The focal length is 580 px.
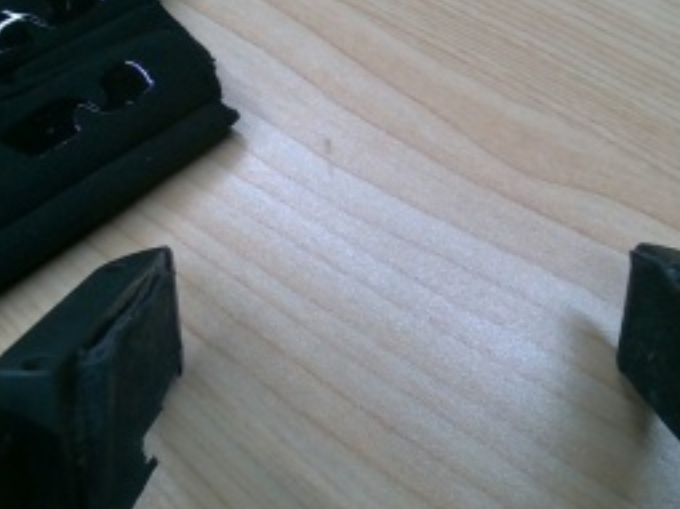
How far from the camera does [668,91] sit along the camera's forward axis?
0.132 m

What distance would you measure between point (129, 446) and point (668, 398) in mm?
69

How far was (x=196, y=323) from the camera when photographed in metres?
0.108

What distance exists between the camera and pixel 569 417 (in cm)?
9.9

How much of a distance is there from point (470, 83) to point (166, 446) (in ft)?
0.329

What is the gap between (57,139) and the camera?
0.113 m

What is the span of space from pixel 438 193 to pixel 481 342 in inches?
1.29

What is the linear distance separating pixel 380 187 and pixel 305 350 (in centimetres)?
3.8

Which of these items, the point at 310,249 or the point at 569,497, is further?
the point at 310,249

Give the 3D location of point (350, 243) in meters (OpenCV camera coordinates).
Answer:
(0.002, -0.002, 0.115)

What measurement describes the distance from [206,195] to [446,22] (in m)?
0.075

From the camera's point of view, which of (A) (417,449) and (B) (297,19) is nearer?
(A) (417,449)

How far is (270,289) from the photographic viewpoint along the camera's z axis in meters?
0.111

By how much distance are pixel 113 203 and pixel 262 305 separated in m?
0.037

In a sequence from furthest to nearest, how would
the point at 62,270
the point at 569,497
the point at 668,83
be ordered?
the point at 668,83 > the point at 62,270 > the point at 569,497

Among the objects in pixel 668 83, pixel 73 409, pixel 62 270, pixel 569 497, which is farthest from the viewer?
pixel 668 83

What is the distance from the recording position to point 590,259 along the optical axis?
0.370 ft

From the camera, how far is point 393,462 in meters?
0.096

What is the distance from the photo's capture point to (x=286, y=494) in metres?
0.094

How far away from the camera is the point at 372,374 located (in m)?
0.103

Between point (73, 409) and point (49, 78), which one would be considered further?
point (49, 78)

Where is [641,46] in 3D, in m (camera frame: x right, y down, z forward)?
(0.074, -0.051, 0.139)

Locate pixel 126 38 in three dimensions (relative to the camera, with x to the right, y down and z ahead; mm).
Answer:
(-47, -48, 127)
